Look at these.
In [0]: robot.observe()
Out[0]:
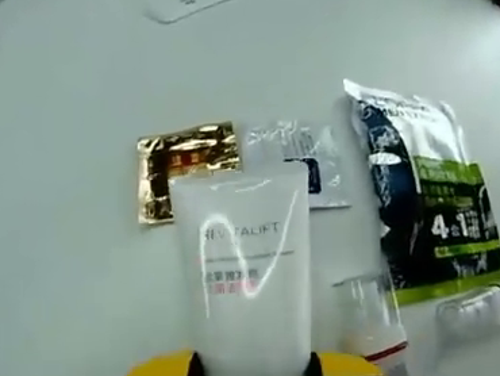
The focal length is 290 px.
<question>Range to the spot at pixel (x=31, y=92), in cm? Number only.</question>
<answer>21.6</answer>
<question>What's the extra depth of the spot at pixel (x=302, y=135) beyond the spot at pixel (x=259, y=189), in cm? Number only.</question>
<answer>9.5</answer>
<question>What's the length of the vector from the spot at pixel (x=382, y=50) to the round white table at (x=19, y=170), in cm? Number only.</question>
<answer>34.4</answer>
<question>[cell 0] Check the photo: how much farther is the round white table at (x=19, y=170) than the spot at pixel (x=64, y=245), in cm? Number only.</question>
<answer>2.4</answer>
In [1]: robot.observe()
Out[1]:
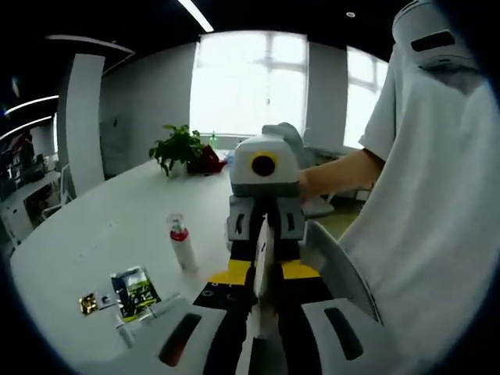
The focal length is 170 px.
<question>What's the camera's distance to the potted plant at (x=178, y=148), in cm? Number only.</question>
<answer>94.9</answer>
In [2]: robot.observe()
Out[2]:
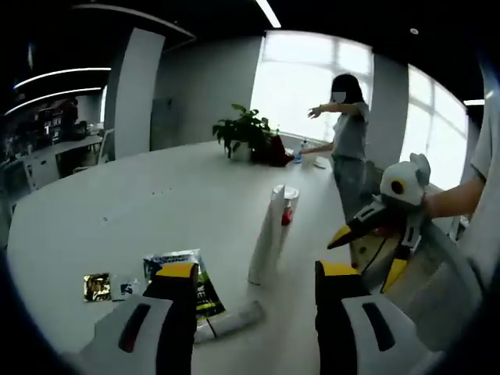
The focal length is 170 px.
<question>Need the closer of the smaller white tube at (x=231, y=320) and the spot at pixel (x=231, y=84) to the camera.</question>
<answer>smaller white tube at (x=231, y=320)</answer>
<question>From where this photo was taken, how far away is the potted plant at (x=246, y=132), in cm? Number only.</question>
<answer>92.3</answer>
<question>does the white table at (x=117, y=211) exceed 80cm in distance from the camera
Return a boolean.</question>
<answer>False</answer>
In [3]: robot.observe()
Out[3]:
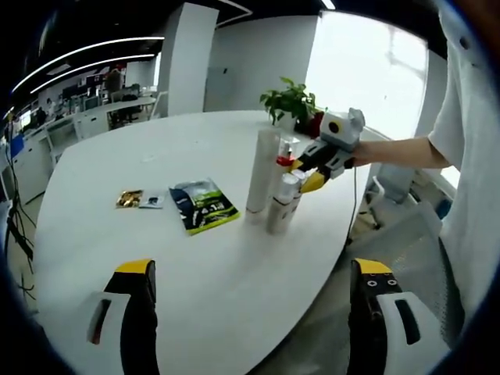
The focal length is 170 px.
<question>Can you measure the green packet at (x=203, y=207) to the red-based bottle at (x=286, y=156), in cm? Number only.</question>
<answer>19.9</answer>
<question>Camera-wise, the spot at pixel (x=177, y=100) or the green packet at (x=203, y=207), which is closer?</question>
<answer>green packet at (x=203, y=207)</answer>
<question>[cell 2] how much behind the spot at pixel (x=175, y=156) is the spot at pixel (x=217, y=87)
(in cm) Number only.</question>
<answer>149.1</answer>
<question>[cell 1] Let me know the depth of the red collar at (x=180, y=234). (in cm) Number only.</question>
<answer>33.0</answer>
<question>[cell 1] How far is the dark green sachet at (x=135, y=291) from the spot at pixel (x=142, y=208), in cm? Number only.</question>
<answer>46.2</answer>
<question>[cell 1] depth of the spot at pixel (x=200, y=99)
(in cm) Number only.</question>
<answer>225.8</answer>
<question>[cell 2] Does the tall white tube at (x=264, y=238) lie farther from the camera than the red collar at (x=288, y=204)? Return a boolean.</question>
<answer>False</answer>
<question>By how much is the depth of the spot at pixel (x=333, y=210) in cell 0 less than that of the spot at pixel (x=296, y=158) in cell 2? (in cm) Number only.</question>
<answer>106.7</answer>
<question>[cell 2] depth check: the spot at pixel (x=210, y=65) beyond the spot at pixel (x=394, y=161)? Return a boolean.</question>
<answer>True</answer>
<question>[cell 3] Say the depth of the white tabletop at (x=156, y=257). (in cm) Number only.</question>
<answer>22.5</answer>
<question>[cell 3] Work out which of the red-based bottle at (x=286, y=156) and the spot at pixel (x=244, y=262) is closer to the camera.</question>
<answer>spot at pixel (x=244, y=262)</answer>
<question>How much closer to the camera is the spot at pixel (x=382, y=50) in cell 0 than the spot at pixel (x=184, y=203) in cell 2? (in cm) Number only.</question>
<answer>23.2</answer>
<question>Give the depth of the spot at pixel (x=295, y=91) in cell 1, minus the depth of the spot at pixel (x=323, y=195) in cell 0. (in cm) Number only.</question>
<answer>194.7</answer>
